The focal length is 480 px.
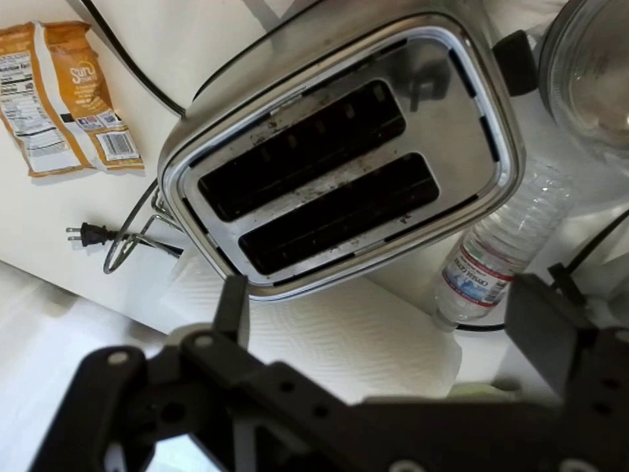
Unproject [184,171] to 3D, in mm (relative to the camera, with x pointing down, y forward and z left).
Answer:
(-42, 310, 85)

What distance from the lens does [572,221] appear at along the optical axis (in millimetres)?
488

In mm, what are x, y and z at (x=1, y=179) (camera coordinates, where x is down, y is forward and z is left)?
(-63, 525, 354)

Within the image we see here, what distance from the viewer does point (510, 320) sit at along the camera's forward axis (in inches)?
6.39

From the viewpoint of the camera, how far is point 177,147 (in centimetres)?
30.6

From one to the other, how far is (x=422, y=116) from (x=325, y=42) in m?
0.07

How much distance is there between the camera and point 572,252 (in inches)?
19.84

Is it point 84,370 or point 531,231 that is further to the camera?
point 531,231

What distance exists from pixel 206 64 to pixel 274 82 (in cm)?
19.9

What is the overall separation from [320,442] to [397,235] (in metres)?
0.25

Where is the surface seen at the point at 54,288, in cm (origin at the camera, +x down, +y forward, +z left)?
(6.8, 59.7, 33.4)

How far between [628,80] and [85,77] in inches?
17.93

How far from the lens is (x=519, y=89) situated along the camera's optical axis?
0.42 meters

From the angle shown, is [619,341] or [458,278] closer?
[619,341]

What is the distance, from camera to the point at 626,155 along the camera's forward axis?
398mm

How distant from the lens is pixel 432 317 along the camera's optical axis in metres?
0.53

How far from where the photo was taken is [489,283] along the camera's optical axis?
0.47 m

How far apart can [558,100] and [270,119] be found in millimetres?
247

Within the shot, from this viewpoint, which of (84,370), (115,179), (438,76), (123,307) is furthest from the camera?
(123,307)

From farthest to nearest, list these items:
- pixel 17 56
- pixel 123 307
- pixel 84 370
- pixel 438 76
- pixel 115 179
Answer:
pixel 123 307
pixel 115 179
pixel 17 56
pixel 438 76
pixel 84 370

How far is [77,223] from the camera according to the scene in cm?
54.5

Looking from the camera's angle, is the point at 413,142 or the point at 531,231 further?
the point at 531,231

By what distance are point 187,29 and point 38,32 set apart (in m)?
0.13
